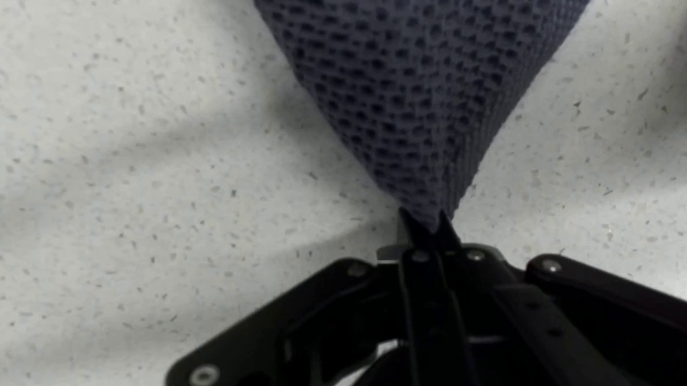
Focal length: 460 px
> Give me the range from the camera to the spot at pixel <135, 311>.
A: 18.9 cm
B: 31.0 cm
A: 18.9 cm
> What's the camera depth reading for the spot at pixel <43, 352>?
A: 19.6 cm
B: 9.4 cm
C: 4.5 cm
A: 19.6 cm
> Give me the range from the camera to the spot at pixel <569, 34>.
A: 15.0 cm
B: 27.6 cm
A: 15.0 cm
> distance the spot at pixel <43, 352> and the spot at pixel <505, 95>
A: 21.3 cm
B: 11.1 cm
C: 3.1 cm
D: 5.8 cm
A: 21.3 cm
